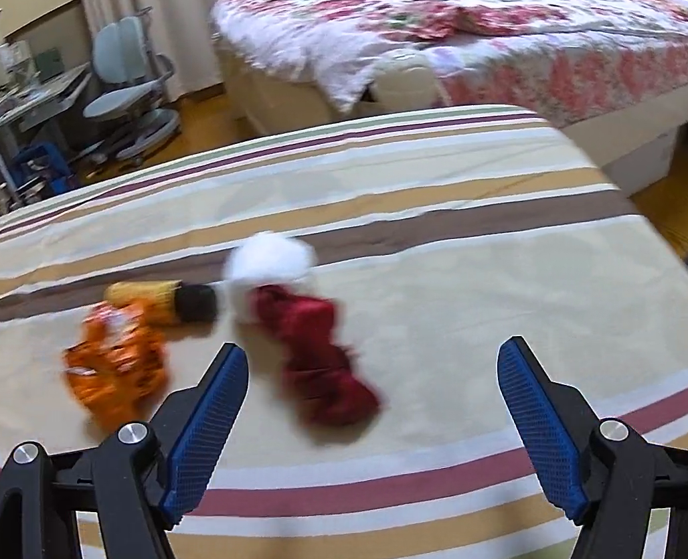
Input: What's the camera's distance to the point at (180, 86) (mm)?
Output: 2397 mm.
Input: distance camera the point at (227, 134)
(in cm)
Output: 201.5 cm.
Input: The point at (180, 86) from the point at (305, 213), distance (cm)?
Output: 269.6 cm.
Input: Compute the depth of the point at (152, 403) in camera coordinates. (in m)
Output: 0.177 m.
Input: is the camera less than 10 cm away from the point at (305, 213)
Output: No.
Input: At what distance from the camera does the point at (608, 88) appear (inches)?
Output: 28.3 in.
